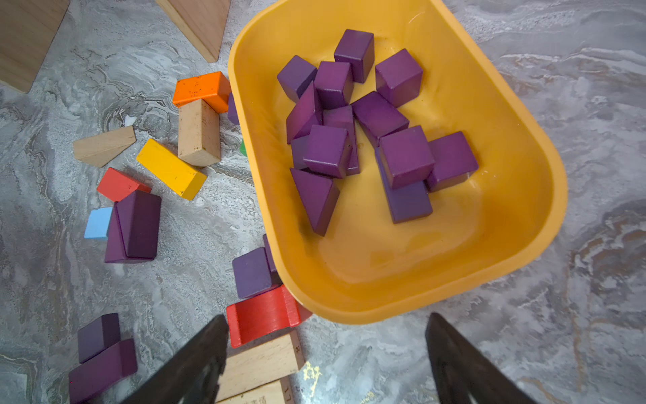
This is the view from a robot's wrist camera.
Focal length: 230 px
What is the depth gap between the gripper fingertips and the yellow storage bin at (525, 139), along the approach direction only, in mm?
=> 65 mm ahead.
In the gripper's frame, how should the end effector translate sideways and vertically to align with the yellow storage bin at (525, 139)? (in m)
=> It's 0.111 m right and 0.058 m up in the gripper's frame.
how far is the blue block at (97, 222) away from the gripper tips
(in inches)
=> 10.7 in, roughly.
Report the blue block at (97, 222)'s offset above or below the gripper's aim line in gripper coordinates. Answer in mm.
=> The up/down offset of the blue block at (97, 222) from the tool axis, in the gripper's frame, is 37 mm down.
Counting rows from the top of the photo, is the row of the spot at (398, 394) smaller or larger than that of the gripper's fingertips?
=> The row number is larger for the spot at (398, 394).
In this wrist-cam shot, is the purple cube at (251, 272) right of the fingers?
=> No.
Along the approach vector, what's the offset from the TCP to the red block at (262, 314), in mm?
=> Still 60 mm.
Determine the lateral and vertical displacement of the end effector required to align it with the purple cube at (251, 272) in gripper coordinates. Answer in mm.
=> The in-plane displacement from the gripper axis to the purple cube at (251, 272) amounts to 57 mm left and 40 mm down.
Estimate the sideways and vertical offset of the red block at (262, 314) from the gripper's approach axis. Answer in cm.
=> The alignment correction needed for the red block at (262, 314) in the end effector's frame is 4.9 cm left and 7.0 cm down.
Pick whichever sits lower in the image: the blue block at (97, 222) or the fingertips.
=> In the image, the fingertips appear lower than the blue block at (97, 222).
